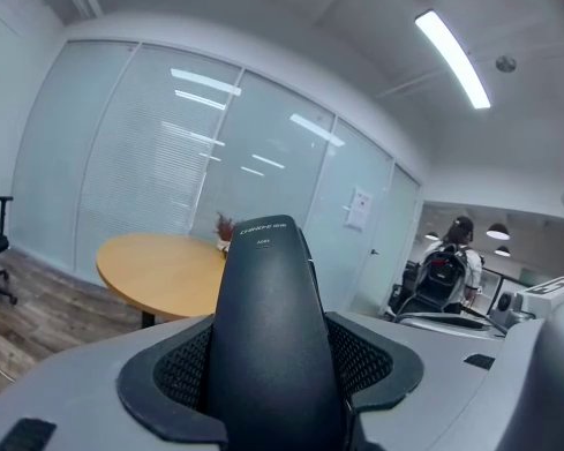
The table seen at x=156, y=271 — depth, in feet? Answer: 1.9 ft
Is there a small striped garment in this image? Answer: nope
